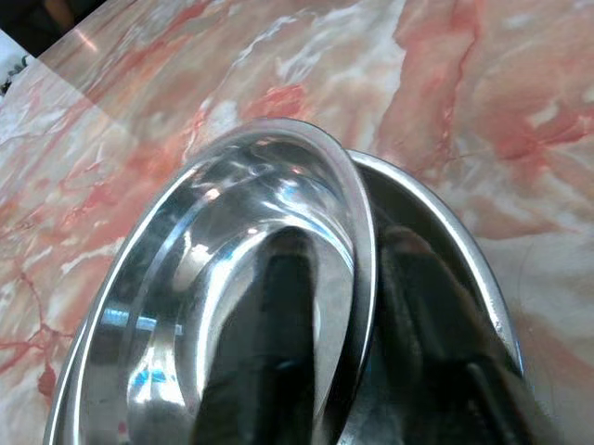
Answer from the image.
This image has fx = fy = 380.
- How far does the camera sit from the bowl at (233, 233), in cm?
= 17.4
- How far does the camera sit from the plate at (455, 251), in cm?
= 11.3
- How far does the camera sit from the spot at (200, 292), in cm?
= 17.5
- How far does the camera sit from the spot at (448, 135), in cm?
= 18.0
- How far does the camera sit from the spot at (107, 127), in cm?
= 38.2
